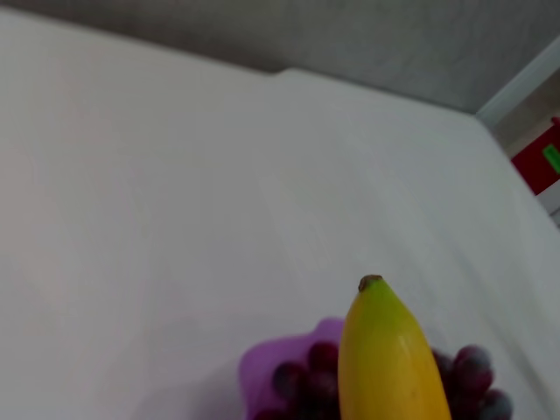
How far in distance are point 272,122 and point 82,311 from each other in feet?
0.827

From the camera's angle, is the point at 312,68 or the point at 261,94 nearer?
the point at 261,94

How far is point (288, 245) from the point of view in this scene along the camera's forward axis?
382 mm

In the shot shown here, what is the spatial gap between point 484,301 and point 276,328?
0.242 meters

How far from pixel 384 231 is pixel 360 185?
0.049 meters

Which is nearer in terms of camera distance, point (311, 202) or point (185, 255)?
point (185, 255)

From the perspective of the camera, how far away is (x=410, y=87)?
670 mm

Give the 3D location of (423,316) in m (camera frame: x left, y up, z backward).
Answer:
(-0.117, -0.082, -0.420)

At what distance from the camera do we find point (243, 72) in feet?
1.596

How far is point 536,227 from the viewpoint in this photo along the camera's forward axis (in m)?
0.647

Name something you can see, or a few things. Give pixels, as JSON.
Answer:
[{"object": "grapes", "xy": [472, 372]}]

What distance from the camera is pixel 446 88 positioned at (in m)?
0.702

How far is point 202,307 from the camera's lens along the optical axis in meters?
0.309

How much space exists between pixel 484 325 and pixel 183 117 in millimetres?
305

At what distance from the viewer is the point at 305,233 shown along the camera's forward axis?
15.79 inches

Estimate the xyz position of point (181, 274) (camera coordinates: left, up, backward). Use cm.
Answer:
(5.5, -3.7, -31.5)

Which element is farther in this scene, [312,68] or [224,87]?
[312,68]

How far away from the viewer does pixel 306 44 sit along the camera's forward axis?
554 millimetres
